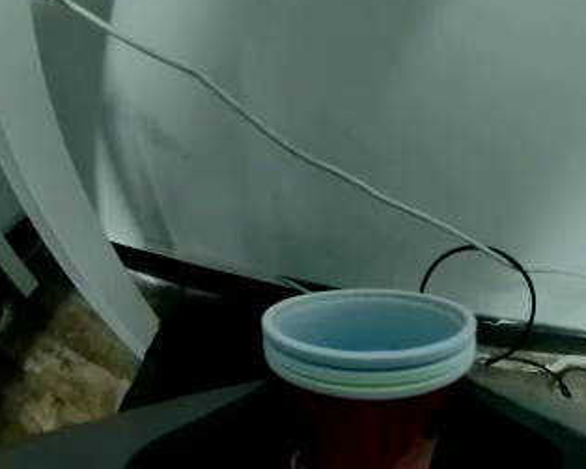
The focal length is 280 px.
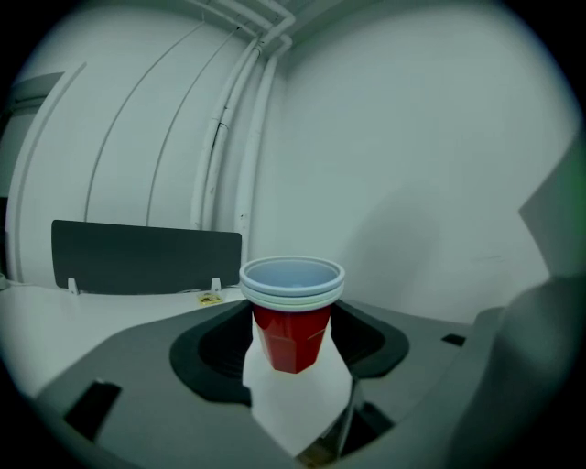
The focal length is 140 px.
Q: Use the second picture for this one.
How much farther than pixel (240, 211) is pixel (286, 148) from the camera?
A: around 21.7 centimetres
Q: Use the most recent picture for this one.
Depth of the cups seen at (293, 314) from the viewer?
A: around 6.7 centimetres
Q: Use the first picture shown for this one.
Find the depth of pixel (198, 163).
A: around 41.4 centimetres
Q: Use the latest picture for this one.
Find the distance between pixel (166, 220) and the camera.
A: around 47.5 centimetres
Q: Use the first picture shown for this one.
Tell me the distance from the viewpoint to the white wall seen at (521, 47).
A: around 18.1 centimetres
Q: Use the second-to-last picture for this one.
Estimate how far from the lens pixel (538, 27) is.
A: around 16.2 centimetres
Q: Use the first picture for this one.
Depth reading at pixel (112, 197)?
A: around 53.3 centimetres
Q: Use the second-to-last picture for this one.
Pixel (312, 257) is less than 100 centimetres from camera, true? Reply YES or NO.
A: YES
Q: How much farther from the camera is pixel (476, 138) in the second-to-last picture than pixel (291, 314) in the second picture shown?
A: 18.9 centimetres
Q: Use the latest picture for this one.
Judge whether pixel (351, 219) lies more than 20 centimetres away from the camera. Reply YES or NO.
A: YES
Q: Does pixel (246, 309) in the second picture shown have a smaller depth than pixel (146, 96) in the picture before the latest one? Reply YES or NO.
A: YES
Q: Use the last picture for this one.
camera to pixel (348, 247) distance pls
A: around 54.0 centimetres
